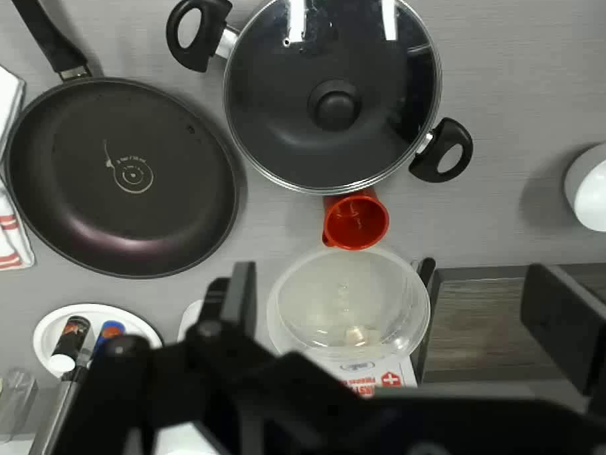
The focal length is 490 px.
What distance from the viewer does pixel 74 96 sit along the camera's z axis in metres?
0.622

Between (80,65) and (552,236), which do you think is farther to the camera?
(552,236)

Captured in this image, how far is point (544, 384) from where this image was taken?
979mm

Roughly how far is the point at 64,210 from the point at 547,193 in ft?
2.416

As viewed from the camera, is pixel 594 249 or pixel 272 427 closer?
pixel 272 427

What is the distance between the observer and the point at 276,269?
81.9cm

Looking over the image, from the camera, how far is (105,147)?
0.679 metres

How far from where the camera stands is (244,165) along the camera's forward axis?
711 millimetres

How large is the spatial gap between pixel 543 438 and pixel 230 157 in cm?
59.6

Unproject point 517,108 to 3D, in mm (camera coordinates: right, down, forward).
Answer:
(297, -164, 679)

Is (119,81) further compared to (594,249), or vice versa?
(594,249)

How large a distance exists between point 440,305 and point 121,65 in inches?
25.04

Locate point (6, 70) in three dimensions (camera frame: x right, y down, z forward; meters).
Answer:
(-0.377, -0.200, 0.614)

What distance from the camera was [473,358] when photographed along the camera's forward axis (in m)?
0.951

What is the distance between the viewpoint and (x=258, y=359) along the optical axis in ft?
0.334

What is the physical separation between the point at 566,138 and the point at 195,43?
0.532 meters

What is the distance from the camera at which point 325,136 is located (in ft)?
2.216

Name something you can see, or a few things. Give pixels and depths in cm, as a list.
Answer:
- mug [355,223]: 73.3 cm
